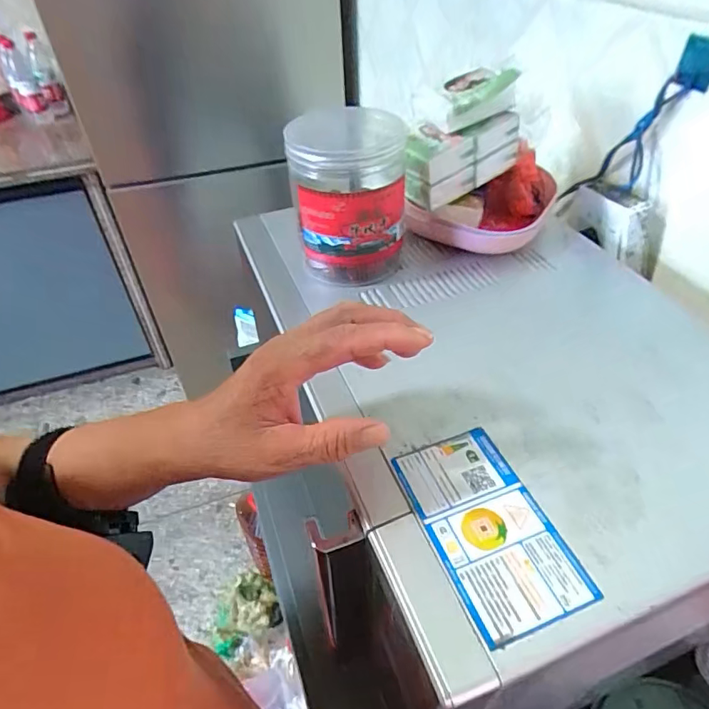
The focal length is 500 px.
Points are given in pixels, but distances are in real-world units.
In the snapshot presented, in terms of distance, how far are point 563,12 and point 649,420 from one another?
0.494 meters

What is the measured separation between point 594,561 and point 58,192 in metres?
1.565

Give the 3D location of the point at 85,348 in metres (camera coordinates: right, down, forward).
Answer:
(-0.882, -0.020, 1.639)

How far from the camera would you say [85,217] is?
144.5cm

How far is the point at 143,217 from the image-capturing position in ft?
4.215

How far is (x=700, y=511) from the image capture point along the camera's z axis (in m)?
0.286

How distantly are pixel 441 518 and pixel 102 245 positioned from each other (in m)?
1.543

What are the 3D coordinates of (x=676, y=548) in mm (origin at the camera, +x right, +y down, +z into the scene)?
(174, 105, 269)

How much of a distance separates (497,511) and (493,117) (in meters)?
0.339

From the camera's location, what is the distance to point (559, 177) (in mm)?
637

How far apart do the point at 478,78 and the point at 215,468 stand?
0.404m

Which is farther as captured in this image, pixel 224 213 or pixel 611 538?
pixel 224 213

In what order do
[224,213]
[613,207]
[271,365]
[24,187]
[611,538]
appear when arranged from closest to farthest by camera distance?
[271,365]
[611,538]
[613,207]
[224,213]
[24,187]

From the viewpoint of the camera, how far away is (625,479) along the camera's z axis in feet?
0.976

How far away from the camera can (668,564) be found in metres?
0.263

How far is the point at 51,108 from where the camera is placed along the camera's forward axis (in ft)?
5.121

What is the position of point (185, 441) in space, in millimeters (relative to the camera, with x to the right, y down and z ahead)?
(-89, 46, 262)

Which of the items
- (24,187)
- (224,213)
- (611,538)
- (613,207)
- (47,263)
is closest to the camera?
(611,538)

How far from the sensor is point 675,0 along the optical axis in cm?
44.2

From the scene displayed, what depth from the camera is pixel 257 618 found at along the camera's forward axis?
1.150 metres

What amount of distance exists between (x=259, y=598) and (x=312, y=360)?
3.744 ft

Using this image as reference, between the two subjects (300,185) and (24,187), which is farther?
(24,187)

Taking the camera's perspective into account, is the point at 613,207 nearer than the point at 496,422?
No
